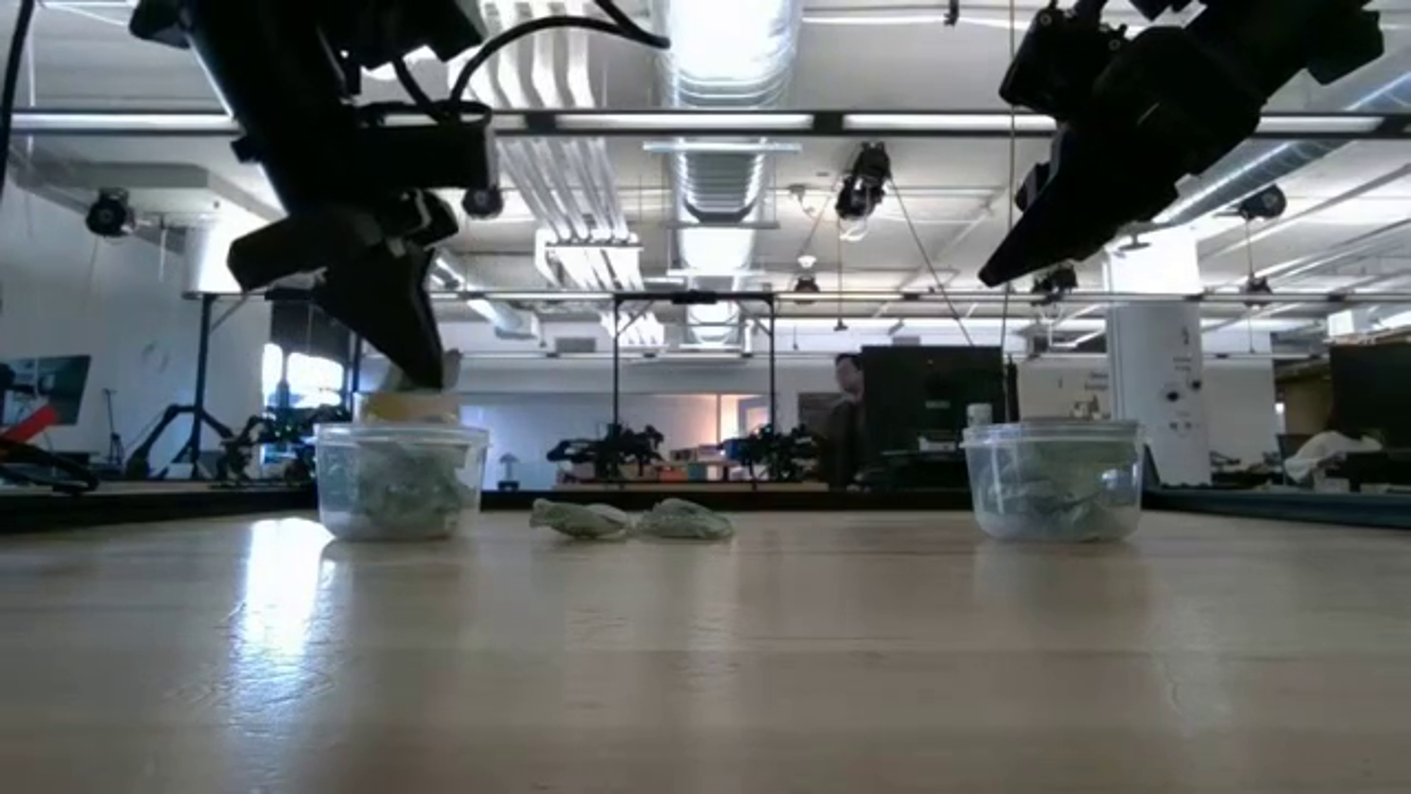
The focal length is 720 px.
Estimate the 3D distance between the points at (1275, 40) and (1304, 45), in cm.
1.8
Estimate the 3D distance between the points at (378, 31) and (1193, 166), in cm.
37.2
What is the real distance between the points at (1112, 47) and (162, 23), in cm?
45.4
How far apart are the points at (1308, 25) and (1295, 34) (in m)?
0.007
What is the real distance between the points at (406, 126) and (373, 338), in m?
0.110
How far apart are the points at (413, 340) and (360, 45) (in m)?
0.145
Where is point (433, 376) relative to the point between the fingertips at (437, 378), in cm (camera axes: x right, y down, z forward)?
-0.1, -0.1, -0.5
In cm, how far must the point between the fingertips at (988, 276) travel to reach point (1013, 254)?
1.9
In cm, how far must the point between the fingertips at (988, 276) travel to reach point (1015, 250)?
2.1
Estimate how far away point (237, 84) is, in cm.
33.6
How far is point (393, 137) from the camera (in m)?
0.352
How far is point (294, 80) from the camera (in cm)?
33.8
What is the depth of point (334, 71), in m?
0.354
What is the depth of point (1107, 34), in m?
0.346
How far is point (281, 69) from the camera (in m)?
0.335
